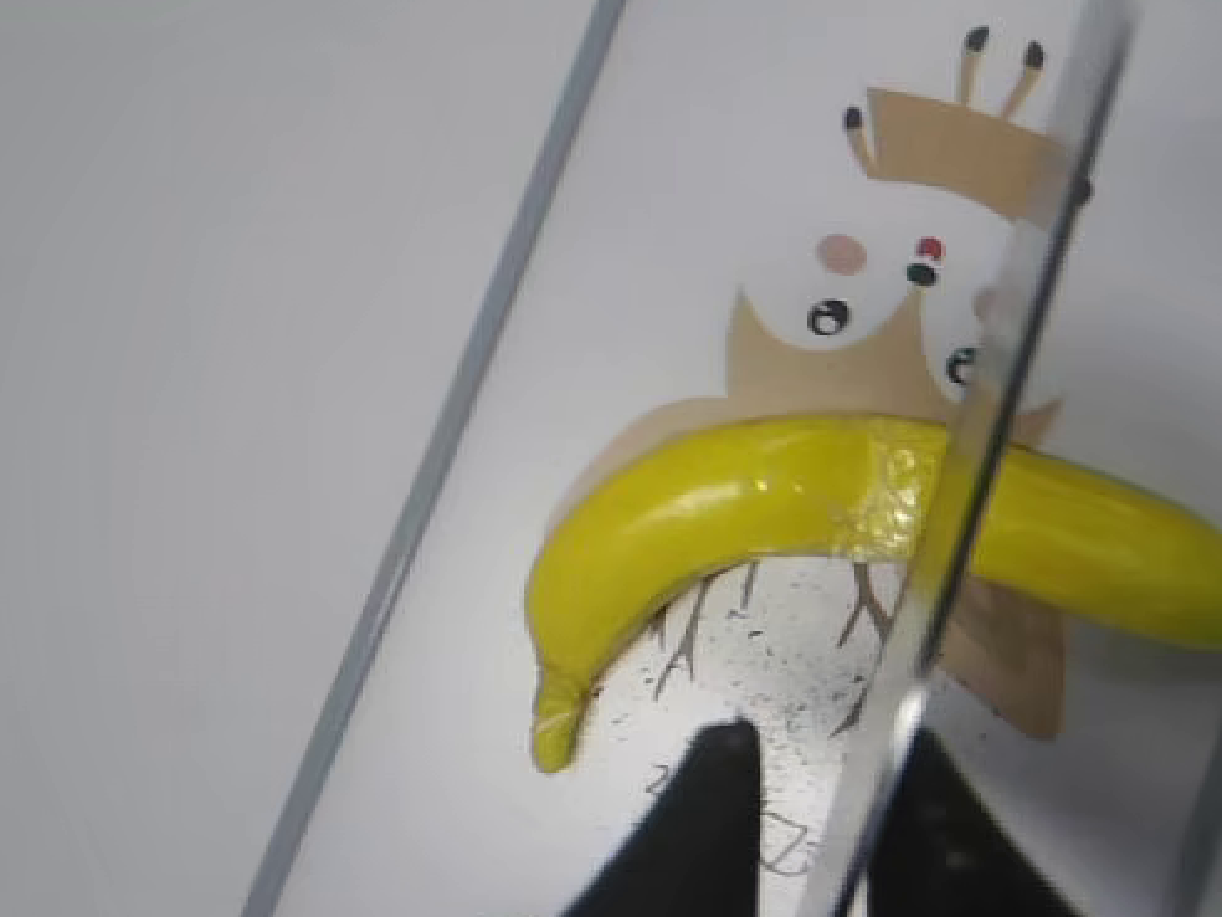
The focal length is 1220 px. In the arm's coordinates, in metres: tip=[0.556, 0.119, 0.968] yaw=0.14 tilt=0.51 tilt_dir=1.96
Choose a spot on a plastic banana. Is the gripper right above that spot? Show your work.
Plastic banana: pixel (719, 498)
Going straight down, the gripper lands at: (904, 726)
Gap right in the picture ≈ -0.042 m
Gap up in the picture ≈ 0.053 m
Picture right, in the arm's axes = (cos(yaw), sin(yaw)) = (cos(0.14), sin(0.14)) = (0.990, 0.140)
Picture up, in the arm's axes = (-sin(yaw), cos(yaw)) = (-0.140, 0.990)
Move = gap right × picture right + gap up × picture up = -0.042 × (0.990, 0.140) + 0.053 × (-0.140, 0.990) = (-0.049, 0.047) m
Goal = tip + move = (0.556, 0.119) + (-0.049, 0.047) = (0.507, 0.166) m
Length of the move = √((-0.049)² + 0.047²) = 0.068 m
Lined up (within 0.02 m)? 0.068 ≥ 0.02, so no
